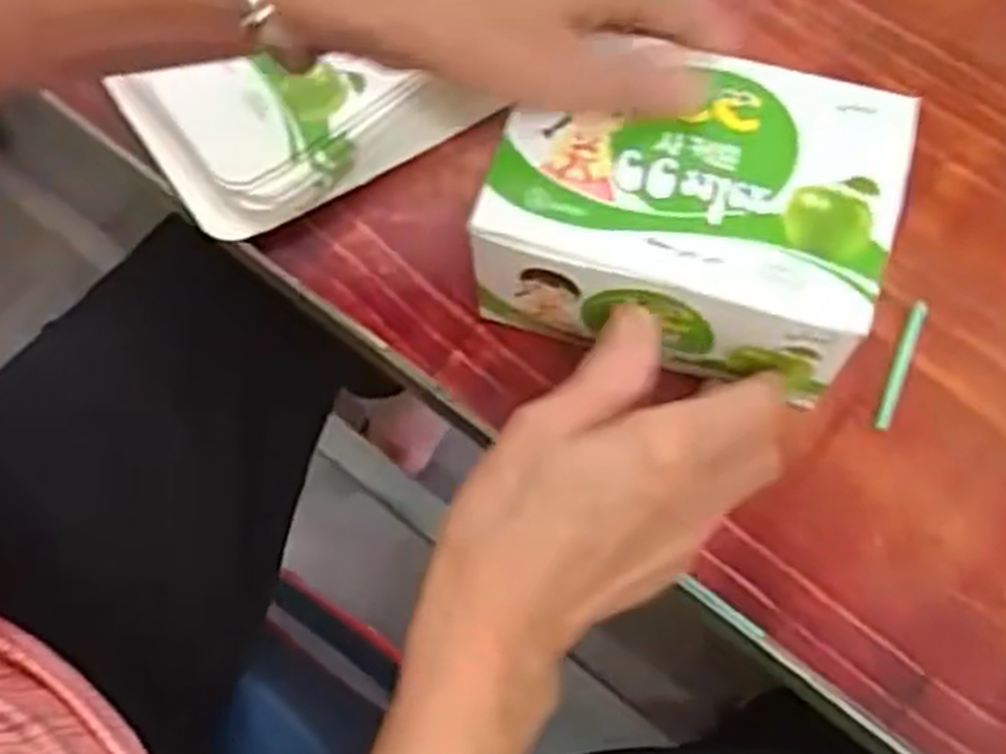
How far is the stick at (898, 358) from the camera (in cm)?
41.4
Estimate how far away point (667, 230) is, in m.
0.356
